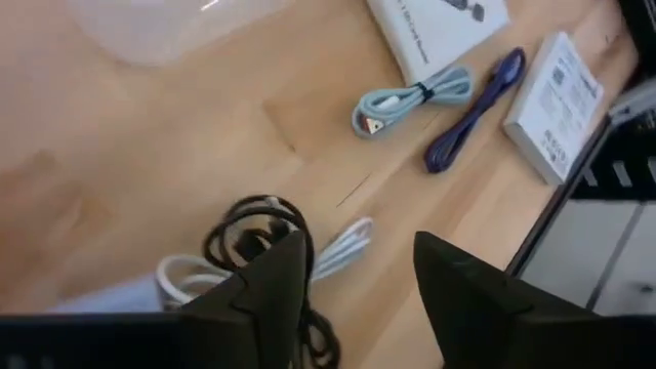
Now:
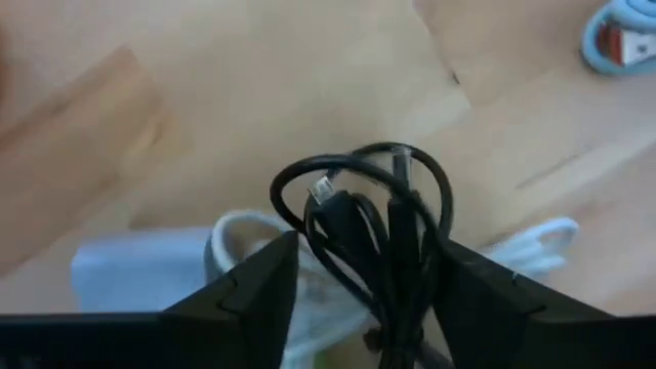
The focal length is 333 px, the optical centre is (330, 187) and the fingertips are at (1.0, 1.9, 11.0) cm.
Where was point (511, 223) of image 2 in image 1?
[339, 228]
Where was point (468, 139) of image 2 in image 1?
[306, 184]
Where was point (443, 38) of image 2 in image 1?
[282, 125]
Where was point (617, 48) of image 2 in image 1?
[367, 126]
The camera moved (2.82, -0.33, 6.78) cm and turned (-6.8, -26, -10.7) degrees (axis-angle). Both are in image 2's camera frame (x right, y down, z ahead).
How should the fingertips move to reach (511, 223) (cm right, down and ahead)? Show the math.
In image 1: (339, 228)
Lens distortion: small, but the shift is too small to rely on once the turn is undone
Depth ~ 12.8 cm
Right of the camera = (x - centre x) * depth / focal length = (511 - 330) * 12.8 / 333 = 7.0 cm
Down from the camera = (y - centre y) * depth / focal length = (223 - 187) * 12.8 / 333 = 1.4 cm
Offset = (right, down, depth) - fingertips = (7.0, 1.4, 12.8) - (1.0, 1.9, 11.0) = (6.0, -0.5, 1.8) cm
Between the fingers? no
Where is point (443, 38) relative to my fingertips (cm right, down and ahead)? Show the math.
In image 1: (282, 125)
Lens distortion: small
With the camera's turn undone = (282, 125) rotated by (6.8, 26, 10.7) degrees = (455, 85)
Shift in y = 85 - 38 = 47 px
Pixels from centre = 85 - 187 = -102 px
Depth = (focal length * move down - pixels from centre * move ahead) / shift = (333 * (-0.33) - (-102) * 6.78) / 47 = (-109.89 - (-691.56)) / 47 = 581.67 / 47 = 12.4 cm
Right of the camera = (x - centre x) * depth / focal length = (443 - 330) * 12.4 / 333 = 4.2 cm
Down from the camera = (y - centre y) * depth / focal length = (38 - 187) * 12.4 / 333 = -5.5 cm
Offset = (right, down, depth) - fingertips = (4.2, -5.5, 12.4) - (1.0, 1.9, 11.0) = (3.2, -7.4, 1.4) cm
Between the fingers? no
